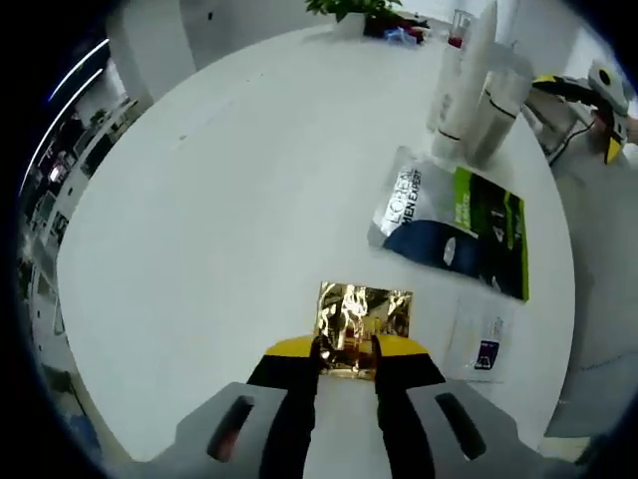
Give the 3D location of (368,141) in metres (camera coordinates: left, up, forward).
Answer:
(-0.031, 0.111, 0.204)

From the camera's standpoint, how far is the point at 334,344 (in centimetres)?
12.4

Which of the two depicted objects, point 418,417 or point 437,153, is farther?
point 437,153

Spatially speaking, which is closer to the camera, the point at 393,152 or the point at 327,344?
the point at 327,344

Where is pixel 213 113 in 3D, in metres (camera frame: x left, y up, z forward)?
(0.218, 0.229, 0.263)

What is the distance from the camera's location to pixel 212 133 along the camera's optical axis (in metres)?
0.233

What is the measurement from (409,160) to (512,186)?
140 mm

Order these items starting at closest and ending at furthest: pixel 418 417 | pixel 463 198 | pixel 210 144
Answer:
1. pixel 418 417
2. pixel 463 198
3. pixel 210 144

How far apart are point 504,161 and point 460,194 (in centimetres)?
13.0

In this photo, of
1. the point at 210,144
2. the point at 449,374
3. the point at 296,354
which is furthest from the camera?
the point at 210,144

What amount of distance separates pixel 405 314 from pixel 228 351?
5.04 inches

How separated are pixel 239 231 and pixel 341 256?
3.48 inches

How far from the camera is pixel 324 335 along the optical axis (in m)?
0.127

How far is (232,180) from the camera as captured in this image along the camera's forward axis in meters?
0.188

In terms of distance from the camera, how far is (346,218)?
166 mm

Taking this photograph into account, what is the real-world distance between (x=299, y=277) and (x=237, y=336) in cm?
6.4

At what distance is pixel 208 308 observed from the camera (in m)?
0.136

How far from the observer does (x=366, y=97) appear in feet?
0.831

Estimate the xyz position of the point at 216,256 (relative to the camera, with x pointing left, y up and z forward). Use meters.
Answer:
(0.102, -0.009, 0.154)

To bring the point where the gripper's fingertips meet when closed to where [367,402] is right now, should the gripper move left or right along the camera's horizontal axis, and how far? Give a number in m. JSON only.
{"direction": "right", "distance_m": 0.021}

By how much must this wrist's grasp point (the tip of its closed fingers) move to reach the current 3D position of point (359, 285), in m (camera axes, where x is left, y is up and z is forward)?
(-0.016, 0.023, 0.018)

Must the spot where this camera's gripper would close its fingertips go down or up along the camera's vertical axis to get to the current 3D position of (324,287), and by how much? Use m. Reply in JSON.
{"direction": "up", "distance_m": 0.022}

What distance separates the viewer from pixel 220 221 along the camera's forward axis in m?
0.169

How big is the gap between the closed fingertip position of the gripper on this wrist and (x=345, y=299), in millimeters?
20

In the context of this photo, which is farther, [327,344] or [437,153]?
[437,153]

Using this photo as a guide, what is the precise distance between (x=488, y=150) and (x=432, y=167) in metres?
0.071

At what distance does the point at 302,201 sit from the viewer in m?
0.173
